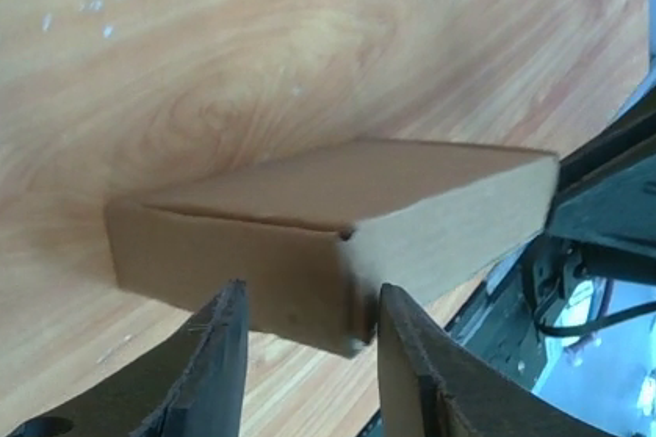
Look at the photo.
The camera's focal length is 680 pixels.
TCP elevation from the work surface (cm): 7.2
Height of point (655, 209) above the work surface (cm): 11.0
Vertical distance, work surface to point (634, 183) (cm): 10.4
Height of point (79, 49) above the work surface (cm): 0.0
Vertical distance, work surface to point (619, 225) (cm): 10.0
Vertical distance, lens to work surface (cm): 16.2
